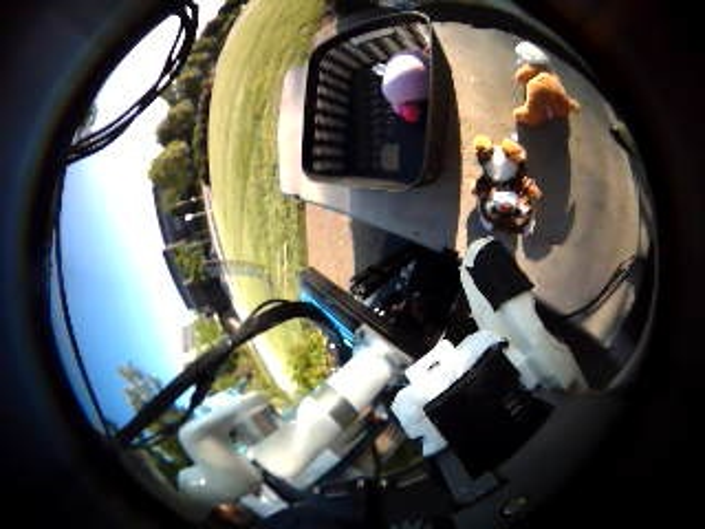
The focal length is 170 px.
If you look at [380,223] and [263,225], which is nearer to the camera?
[380,223]

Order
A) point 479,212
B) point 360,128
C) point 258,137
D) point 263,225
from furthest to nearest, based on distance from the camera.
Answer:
1. point 263,225
2. point 258,137
3. point 360,128
4. point 479,212

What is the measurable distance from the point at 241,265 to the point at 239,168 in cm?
248.0

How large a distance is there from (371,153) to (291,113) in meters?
0.456

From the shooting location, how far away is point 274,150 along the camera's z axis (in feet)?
5.508

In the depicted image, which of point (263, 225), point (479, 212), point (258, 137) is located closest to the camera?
point (479, 212)

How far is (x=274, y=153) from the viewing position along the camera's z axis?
169.2 centimetres

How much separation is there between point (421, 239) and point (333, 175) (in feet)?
0.925

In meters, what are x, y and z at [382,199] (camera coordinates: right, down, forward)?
(0.084, -0.161, 0.424)

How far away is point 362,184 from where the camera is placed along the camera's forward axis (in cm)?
30.2

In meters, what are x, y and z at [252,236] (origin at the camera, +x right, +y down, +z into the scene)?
(-2.193, -0.524, 3.392)

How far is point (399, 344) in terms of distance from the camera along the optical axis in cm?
30.2

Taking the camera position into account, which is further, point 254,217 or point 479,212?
point 254,217

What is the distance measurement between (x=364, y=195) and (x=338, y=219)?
912 mm

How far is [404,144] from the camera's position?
316mm

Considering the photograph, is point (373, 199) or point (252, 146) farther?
point (252, 146)

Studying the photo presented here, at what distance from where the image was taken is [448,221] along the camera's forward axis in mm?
329

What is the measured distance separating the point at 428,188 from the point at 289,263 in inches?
88.16

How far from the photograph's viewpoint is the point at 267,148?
177.8 cm

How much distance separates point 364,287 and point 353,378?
7.66 inches

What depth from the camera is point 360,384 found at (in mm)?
278

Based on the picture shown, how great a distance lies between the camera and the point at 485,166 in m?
0.200

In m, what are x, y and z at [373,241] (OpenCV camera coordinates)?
(0.164, -0.135, 1.176)
